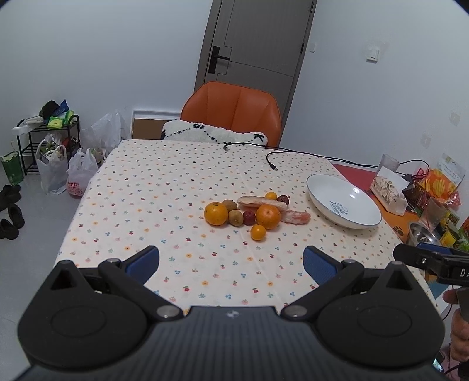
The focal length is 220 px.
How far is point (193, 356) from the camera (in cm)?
4.1
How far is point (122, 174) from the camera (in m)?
0.43
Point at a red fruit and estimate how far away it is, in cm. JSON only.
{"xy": [248, 216], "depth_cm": 37.4}
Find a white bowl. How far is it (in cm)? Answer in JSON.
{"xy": [337, 199], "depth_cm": 52.1}
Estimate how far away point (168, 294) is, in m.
0.24
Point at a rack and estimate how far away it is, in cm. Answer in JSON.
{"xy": [74, 123], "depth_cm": 137.3}
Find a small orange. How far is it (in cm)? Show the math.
Position in the image: (215, 213)
Opposite edges: (204, 213), (228, 213)
Apparent size = 228 - 204 = 24 px
Real size ~ 3.9 cm
Depth = focal length * real size / apparent size = 220 * 3.9 / 24 = 35.8 cm
